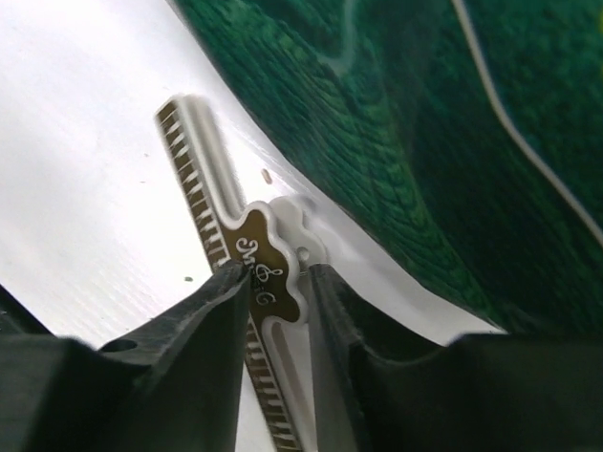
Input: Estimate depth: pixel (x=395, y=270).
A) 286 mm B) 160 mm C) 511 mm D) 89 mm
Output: B) 160 mm
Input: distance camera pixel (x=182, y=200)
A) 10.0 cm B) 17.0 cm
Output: B) 17.0 cm
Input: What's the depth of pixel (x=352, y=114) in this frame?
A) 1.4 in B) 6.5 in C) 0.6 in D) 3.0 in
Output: D) 3.0 in
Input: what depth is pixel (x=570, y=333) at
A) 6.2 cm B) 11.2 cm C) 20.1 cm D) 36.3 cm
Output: A) 6.2 cm
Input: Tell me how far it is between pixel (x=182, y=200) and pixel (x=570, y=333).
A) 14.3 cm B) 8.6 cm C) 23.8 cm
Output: A) 14.3 cm
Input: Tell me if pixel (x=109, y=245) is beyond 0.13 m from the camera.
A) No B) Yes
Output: B) Yes
